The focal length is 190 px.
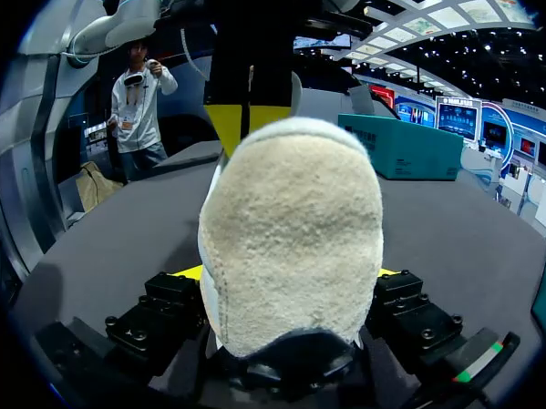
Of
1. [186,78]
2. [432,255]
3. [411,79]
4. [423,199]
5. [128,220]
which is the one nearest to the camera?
[432,255]

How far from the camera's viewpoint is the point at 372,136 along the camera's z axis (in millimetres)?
430

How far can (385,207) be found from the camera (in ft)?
0.88

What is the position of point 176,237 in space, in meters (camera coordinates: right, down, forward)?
(-0.113, 0.039, 0.203)

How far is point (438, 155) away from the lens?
13.87 inches

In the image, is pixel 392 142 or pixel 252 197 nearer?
pixel 252 197

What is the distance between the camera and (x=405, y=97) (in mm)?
4155

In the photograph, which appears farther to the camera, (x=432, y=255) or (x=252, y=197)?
(x=432, y=255)

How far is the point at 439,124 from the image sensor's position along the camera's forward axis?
4.11 metres

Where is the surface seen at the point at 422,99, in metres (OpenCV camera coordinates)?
(4.779, -3.324, 4.121)

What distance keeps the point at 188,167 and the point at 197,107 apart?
2.23m

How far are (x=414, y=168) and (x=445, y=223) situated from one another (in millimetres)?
214

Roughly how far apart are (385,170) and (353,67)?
19.535 ft

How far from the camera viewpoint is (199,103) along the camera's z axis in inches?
85.83

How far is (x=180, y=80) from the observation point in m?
2.04

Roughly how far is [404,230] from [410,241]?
0.03 metres

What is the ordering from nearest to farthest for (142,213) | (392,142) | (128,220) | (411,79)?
(128,220) → (142,213) → (392,142) → (411,79)

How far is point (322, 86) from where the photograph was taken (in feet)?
7.29

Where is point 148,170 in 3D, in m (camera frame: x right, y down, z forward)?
(-0.352, -0.089, 0.455)

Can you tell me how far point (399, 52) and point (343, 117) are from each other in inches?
242.58

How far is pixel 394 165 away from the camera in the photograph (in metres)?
0.37

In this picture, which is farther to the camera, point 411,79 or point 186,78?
point 411,79

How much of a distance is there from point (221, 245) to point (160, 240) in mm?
189
